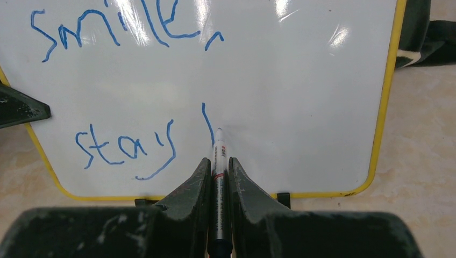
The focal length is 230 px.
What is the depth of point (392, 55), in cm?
18.1
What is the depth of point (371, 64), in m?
0.19
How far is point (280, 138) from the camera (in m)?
0.22
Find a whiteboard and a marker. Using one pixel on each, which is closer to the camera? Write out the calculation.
Whiteboard: at (146, 70), depth ≈ 20.8 cm
Marker: at (219, 239), depth ≈ 8.5 cm
Compare the depths: 8.5 < 20.8
Answer: marker
